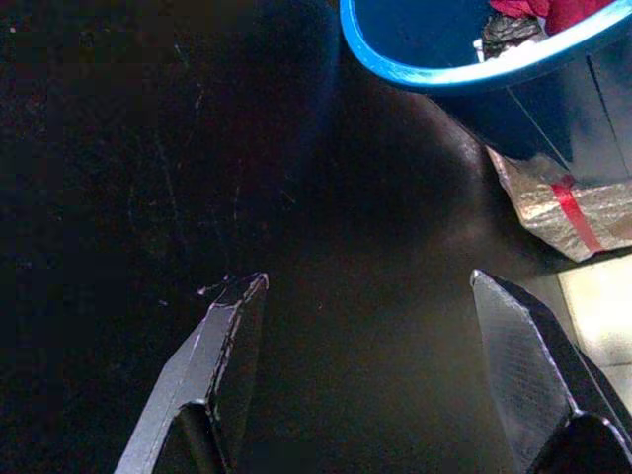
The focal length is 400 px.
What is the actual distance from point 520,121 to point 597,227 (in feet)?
1.074

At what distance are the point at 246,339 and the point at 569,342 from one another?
0.065 metres

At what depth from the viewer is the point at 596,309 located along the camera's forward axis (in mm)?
670

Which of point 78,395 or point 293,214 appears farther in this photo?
point 293,214

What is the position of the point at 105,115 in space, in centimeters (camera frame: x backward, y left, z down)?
(-17.5, 9.2, -5.4)

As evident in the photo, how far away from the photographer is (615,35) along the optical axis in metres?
0.198

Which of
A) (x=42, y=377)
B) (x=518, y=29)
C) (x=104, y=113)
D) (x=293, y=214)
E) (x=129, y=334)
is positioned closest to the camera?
(x=42, y=377)

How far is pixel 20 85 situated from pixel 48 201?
49 mm

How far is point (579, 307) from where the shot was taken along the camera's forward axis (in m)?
0.686

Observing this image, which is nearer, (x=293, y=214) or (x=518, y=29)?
(x=293, y=214)

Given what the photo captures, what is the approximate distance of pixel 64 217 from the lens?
0.482ft

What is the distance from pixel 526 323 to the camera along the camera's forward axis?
8.3 cm

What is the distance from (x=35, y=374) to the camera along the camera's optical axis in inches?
4.83

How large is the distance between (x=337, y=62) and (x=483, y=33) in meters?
0.267

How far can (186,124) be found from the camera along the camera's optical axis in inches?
8.05

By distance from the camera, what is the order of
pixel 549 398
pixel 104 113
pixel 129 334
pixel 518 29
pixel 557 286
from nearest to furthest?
pixel 549 398 < pixel 129 334 < pixel 104 113 < pixel 518 29 < pixel 557 286

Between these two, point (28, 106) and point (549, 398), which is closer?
point (549, 398)

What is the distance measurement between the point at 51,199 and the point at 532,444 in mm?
162

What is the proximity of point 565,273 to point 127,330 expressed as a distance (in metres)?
0.754

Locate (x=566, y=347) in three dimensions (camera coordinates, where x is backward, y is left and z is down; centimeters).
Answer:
(-7.6, -4.7, 2.0)

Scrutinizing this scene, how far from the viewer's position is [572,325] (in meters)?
0.668

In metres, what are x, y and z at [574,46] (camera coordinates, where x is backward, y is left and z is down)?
(-0.204, -0.129, -0.098)

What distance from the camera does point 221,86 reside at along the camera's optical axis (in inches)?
9.26
